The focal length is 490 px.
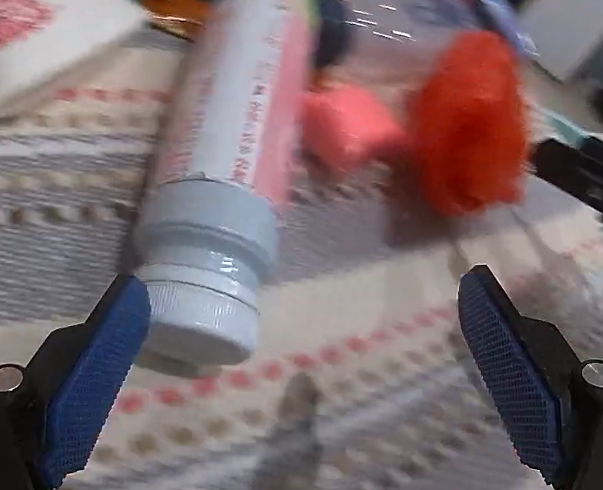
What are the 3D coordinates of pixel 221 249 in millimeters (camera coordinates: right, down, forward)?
(-23, 2, 145)

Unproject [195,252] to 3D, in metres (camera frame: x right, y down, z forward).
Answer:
(-0.031, 0.003, 0.143)

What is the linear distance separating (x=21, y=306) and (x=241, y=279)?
3.03 inches

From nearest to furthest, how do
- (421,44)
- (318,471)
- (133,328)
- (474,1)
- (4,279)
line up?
(133,328)
(4,279)
(318,471)
(421,44)
(474,1)

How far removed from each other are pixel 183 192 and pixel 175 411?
0.074m

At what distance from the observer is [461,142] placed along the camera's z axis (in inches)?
8.46

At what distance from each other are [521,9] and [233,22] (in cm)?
262.3

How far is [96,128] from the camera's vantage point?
191mm

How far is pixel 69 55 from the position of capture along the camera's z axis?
165 millimetres

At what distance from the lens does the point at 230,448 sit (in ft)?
0.523

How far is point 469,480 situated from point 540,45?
8.827 feet

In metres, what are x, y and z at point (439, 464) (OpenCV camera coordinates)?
(0.058, 0.097, 0.192)

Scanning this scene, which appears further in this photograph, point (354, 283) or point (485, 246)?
point (485, 246)

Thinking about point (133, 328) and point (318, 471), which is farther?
point (318, 471)

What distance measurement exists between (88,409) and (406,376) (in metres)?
0.152

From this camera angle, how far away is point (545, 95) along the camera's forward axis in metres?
2.232

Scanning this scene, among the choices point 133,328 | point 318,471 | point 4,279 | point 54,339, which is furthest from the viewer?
point 318,471

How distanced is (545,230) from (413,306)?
0.505 ft

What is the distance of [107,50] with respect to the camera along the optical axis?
0.182 meters

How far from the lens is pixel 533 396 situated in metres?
0.080

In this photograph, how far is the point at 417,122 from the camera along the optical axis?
0.232m

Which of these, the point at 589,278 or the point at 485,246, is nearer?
the point at 485,246

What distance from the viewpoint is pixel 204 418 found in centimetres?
16.1
